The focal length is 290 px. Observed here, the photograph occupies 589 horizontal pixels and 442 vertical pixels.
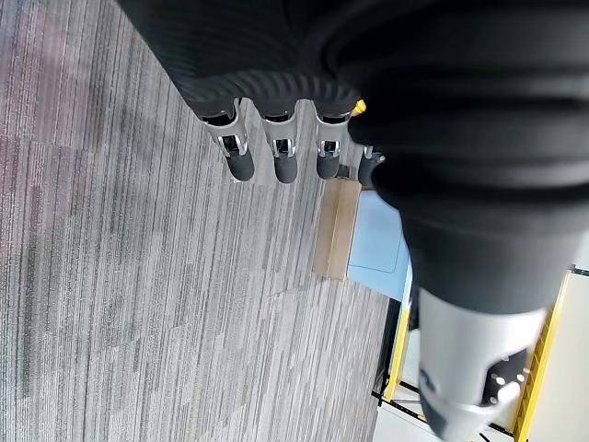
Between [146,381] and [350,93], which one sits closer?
[350,93]

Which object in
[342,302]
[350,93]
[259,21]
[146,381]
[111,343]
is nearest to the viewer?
[259,21]

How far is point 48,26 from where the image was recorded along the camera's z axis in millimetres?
404

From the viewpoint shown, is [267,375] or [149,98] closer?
[149,98]

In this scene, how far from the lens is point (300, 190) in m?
0.960

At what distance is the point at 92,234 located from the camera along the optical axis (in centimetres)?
50.7

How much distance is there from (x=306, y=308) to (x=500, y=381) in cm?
112.9

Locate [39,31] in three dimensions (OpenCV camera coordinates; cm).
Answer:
(-36.8, -28.9, 39.7)

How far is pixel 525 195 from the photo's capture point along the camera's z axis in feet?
0.170

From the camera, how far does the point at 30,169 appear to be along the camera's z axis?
1.393ft

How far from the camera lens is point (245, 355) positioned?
3.028ft

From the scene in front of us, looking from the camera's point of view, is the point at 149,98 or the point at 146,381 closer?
the point at 149,98

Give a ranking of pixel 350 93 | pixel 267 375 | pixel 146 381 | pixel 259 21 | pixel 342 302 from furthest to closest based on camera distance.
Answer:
pixel 342 302
pixel 267 375
pixel 146 381
pixel 350 93
pixel 259 21

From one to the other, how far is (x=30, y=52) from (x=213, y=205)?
1.270ft

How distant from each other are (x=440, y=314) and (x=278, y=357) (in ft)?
3.649

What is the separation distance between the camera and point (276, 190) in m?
0.866

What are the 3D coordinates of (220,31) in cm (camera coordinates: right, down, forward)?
(-1.9, -4.8, 6.8)

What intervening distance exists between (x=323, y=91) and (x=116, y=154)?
0.542 meters

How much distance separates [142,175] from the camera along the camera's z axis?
550 millimetres

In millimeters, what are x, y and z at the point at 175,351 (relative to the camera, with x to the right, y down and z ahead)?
(-306, 277, 704)

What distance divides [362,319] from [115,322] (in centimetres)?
142.6

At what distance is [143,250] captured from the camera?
585mm

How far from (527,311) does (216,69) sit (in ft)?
0.318
